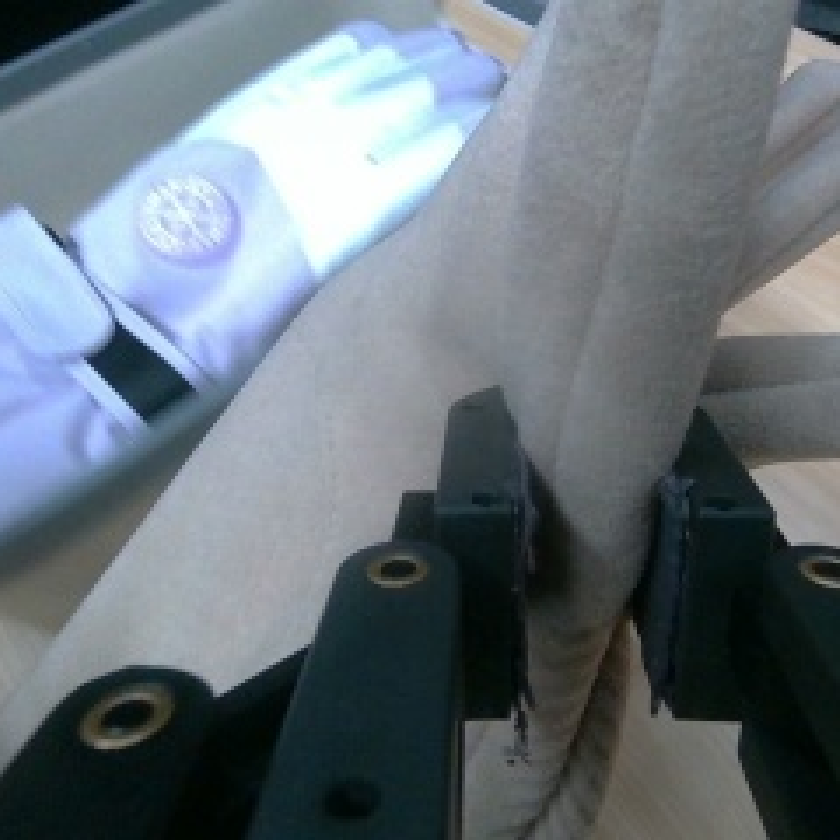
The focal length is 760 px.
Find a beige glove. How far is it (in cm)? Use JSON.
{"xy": [617, 215], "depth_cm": 7.5}
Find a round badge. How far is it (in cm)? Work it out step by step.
Location: (183, 211)
Edge pixels: (138, 218), (236, 218)
Span in pixels = 236 - 138 = 98 px
Physical span ≈ 2.8 cm
Depth = focal length * physical span / span in pixels = 760 * 2.8 / 98 = 21.7 cm
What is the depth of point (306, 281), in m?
0.229
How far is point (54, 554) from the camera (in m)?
0.184
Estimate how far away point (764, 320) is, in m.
0.292
